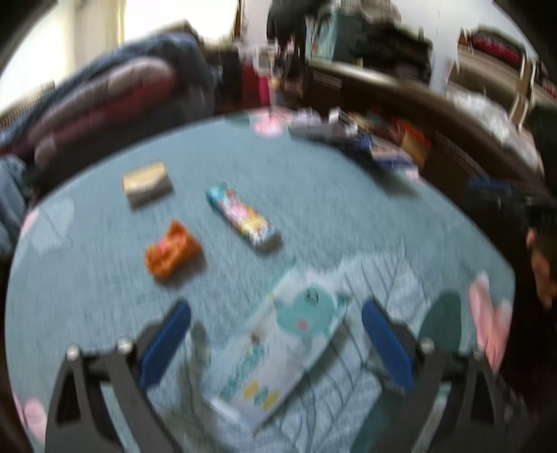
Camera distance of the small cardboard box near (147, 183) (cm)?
Somewhere near 17.9 cm.

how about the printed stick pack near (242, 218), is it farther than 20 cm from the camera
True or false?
False

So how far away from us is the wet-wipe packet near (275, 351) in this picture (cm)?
About 9.1 cm.

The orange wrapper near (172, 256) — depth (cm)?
About 12.8 cm from the camera.

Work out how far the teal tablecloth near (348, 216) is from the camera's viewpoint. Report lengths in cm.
Depth: 18.3 cm.

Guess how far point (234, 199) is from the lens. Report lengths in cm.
That's 17.3 cm.

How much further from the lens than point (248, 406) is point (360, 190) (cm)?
It's 12.9 cm deeper.

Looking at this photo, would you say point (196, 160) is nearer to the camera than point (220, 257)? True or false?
False

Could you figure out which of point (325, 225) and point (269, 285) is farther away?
Probably point (325, 225).

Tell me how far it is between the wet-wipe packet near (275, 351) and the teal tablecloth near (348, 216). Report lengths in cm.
It's about 13.4 cm.

